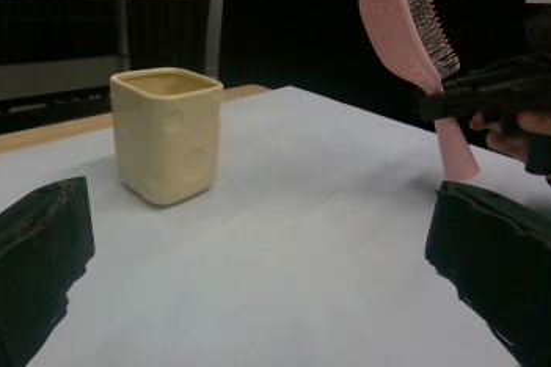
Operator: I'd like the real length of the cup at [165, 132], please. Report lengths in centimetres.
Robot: 13.9 centimetres
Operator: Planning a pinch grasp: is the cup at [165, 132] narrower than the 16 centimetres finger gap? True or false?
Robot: True
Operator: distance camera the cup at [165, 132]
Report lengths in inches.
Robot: 11.0 inches
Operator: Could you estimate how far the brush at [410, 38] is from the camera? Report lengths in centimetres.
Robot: 27.9 centimetres
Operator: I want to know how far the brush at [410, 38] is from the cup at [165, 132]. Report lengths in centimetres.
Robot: 21.6 centimetres
